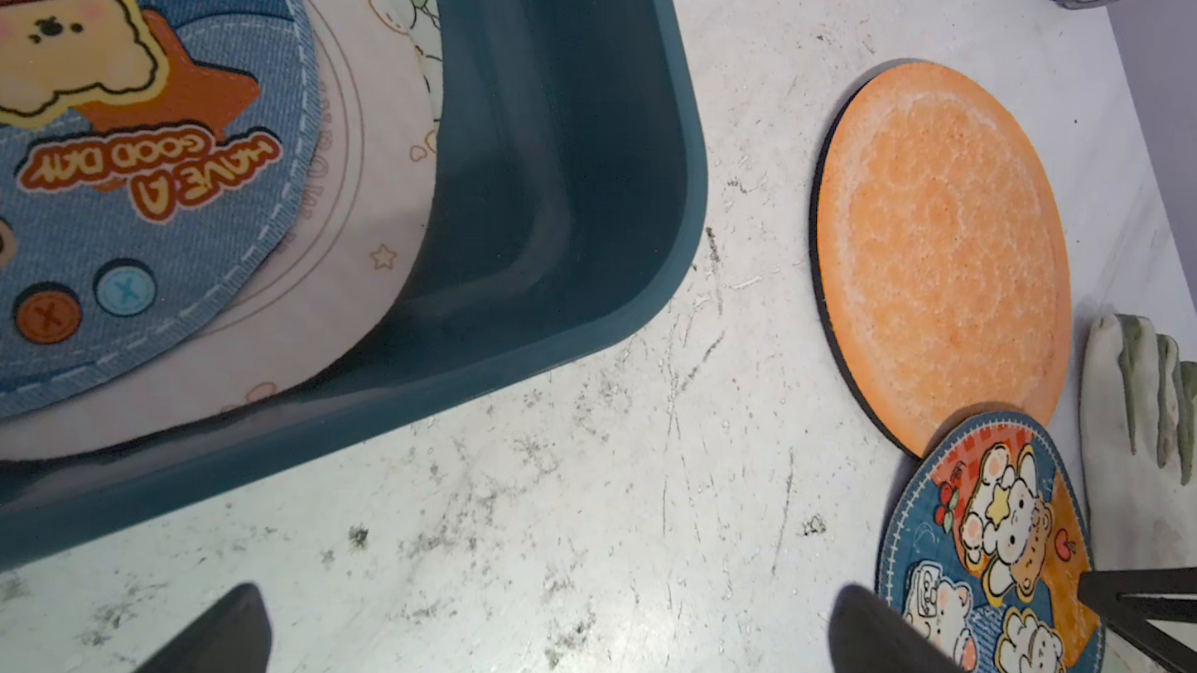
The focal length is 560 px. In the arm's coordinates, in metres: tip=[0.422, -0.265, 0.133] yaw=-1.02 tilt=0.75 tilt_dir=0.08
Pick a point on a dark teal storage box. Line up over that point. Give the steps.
Dark teal storage box: pixel (572, 168)
Spot straight below the gripper: (441, 513)
Gap right in the image ≈ 0.043 m
Gap up in the image ≈ 0.117 m
Image right, in the arm's axes = (cos(yaw), sin(yaw)) = (cos(-1.02), sin(-1.02)) = (0.523, -0.852)
Image up, in the arm's axes = (-sin(yaw), cos(yaw)) = (0.852, 0.523)
Move = gap right × image right + gap up × image up = 0.043 × (0.523, -0.852) + 0.117 × (0.852, 0.523) = (0.122, 0.025) m
Target = tip + move = (0.422, -0.265) + (0.122, 0.025) = (0.544, -0.240) m
Length of the move = √(0.122² + 0.025²) = 0.125 m
Lined up before the move (within 0.02 m)? 0.125 ≥ 0.02, so no
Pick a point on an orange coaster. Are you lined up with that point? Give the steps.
Orange coaster: pixel (943, 285)
Spot straight below the gripper: (441, 513)
Gap right in the image ≈ 0.268 m
Gap up in the image ≈ 0.094 m
Image right, in the arm's axes = (cos(yaw), sin(yaw)) = (cos(-1.02), sin(-1.02)) = (0.523, -0.852)
Image up, in the arm's axes = (-sin(yaw), cos(yaw)) = (0.852, 0.523)
Move = gap right × image right + gap up × image up = 0.268 × (0.523, -0.852) + 0.094 × (0.852, 0.523) = (0.220, -0.179) m
Target = tip + move = (0.422, -0.265) + (0.220, -0.179) = (0.642, -0.444) m
Length of the move = √(0.220² + (-0.179)²) = 0.284 m
Lined up (within 0.02 m)? 0.284 ≥ 0.02, so no
